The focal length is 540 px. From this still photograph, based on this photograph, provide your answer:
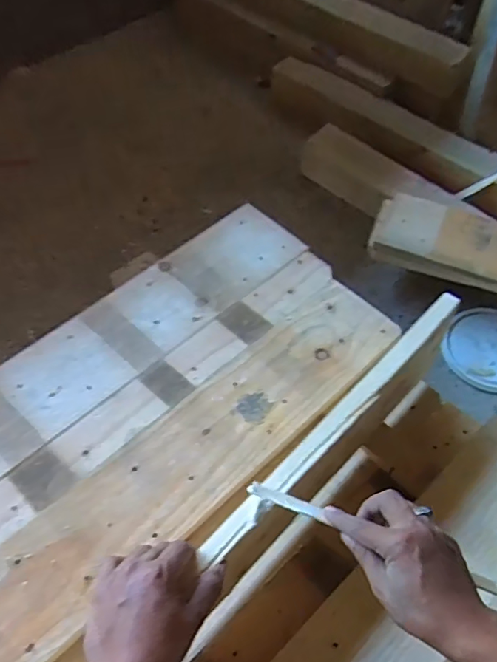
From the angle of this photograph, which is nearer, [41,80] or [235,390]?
[235,390]

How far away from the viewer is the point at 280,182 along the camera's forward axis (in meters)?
1.275

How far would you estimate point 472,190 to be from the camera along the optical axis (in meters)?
1.167

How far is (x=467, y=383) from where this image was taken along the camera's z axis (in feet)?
3.018

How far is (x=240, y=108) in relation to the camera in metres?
1.448

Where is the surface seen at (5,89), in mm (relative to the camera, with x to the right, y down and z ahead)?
(-561, -539, 1496)

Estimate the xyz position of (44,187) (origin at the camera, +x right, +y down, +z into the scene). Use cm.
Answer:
(-42.4, -28.1, 128.6)

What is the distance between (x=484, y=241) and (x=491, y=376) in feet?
0.833

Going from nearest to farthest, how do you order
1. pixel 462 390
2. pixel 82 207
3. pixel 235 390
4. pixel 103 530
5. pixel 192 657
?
pixel 192 657
pixel 103 530
pixel 235 390
pixel 462 390
pixel 82 207

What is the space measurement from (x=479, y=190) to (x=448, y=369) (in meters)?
0.452

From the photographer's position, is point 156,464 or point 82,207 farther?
point 82,207

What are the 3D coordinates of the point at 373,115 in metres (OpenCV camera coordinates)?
(0.297, -0.476, 1.360)

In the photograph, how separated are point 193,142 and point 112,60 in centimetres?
38.4

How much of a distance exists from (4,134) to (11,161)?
101mm

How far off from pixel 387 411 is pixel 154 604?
16.50 inches

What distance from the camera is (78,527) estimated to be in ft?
1.936

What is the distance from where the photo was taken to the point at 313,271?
2.759 ft

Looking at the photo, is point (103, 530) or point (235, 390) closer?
point (103, 530)

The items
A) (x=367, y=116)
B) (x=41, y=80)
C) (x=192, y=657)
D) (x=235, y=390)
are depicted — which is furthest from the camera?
(x=41, y=80)

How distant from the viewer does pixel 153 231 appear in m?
1.184

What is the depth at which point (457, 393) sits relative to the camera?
0.916 metres

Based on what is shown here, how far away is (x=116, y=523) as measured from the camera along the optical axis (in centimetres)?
59.0

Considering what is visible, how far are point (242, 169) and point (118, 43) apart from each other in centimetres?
57.2
